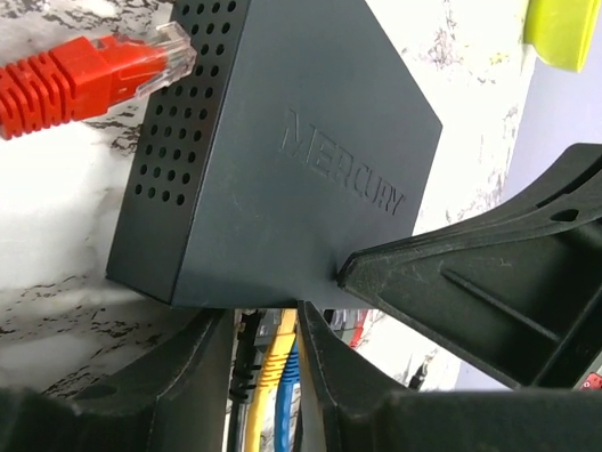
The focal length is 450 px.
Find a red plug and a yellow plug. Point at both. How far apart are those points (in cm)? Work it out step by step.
Red plug: at (89, 72), depth ≈ 8.3 cm
Yellow plug: at (279, 363), depth ≈ 16.7 cm
Difference across the image ≈ 8.2 cm
Depth difference = 16.7 − 8.3 = 8.4 cm
Total distance = √(difference across the image² + depth difference²) = √(8.2² + 8.4²) = 11.7 cm
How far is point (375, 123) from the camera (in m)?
0.163
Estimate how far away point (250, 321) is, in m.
0.149
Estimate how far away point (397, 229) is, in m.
0.209
